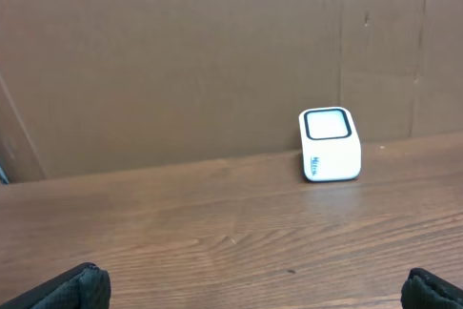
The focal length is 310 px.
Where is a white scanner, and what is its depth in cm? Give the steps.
Position in the image: (330, 136)
Edge pixels: (302, 146), (359, 141)
Size in the image = √((359 - 302)² + (146 - 141)²) = 57 px
Physical size ≈ 8.8 cm
Depth = focal length × physical size / size in the image = 310 × 8.8 / 57 = 47.9 cm
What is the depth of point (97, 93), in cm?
60.9
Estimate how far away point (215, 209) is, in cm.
47.0
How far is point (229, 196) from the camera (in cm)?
49.7
